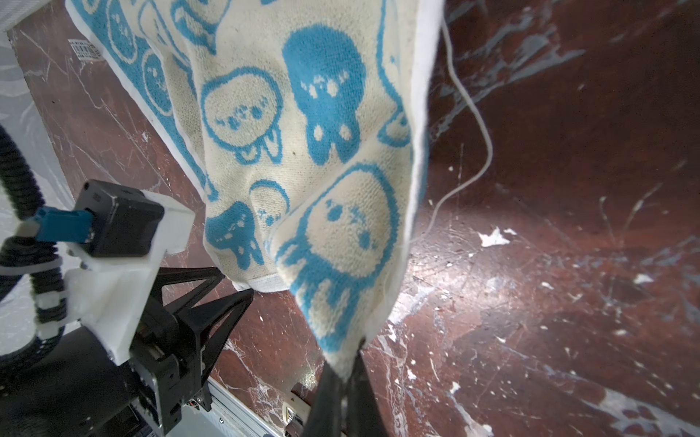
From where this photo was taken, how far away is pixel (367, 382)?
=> 7.4 cm.
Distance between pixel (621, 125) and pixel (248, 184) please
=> 20.1 cm.
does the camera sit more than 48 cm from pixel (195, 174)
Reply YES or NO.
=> NO.
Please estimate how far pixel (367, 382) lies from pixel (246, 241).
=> 16.6 cm.
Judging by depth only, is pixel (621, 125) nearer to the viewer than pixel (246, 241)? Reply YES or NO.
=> YES.
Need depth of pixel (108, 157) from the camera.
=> 33.1 cm.
